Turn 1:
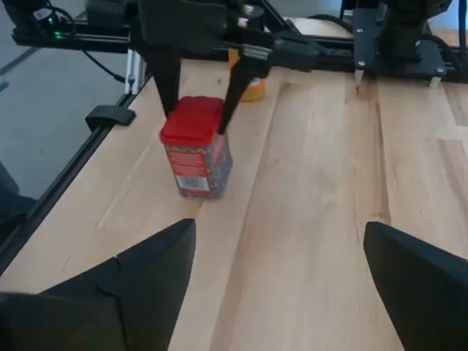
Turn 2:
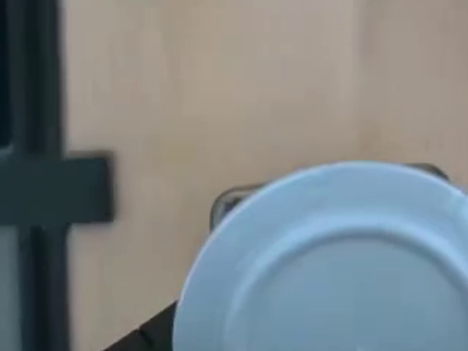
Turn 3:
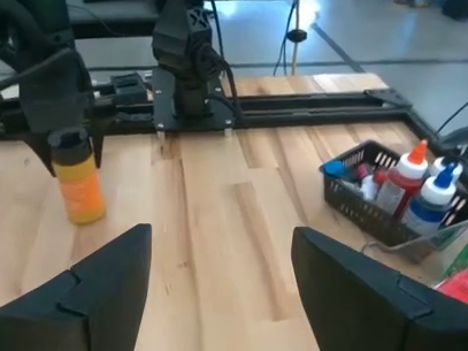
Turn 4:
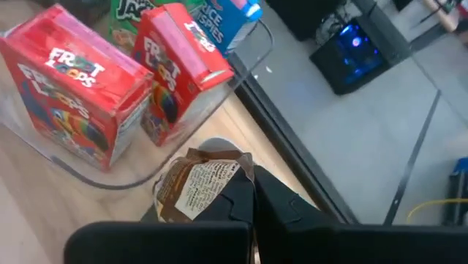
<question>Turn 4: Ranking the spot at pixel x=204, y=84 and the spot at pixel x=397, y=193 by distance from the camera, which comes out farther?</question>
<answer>The spot at pixel x=397, y=193</answer>
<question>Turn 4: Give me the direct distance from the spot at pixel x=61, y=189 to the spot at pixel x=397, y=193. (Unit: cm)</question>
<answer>255.7 centimeters</answer>
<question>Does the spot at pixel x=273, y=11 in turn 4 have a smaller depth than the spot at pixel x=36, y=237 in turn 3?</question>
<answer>Nope</answer>
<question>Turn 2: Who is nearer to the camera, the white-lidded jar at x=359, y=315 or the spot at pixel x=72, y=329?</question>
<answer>The white-lidded jar at x=359, y=315</answer>
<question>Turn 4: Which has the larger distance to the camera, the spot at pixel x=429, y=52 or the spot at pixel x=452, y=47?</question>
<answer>The spot at pixel x=452, y=47</answer>
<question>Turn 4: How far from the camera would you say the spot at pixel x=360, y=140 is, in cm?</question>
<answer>216.3 centimeters</answer>
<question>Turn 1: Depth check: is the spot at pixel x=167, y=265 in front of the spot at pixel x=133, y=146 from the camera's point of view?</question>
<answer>Yep</answer>
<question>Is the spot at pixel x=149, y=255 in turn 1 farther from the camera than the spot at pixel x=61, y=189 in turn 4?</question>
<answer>Nope</answer>
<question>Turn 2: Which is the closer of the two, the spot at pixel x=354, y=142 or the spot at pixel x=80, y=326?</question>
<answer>The spot at pixel x=354, y=142</answer>
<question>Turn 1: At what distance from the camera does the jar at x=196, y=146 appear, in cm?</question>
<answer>26.9 centimeters</answer>
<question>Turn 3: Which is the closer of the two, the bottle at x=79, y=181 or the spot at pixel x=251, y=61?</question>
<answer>The bottle at x=79, y=181</answer>
